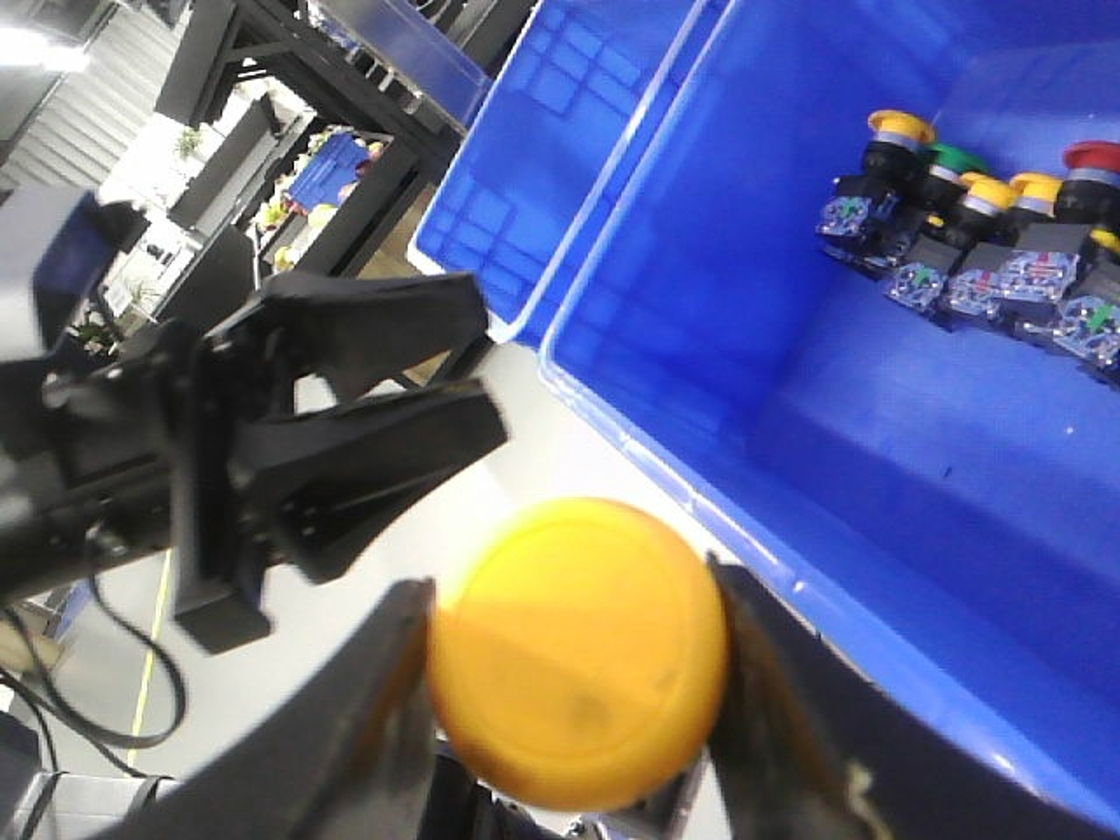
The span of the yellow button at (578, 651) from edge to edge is 3.3 cm.
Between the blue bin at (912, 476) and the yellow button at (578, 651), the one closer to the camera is the yellow button.
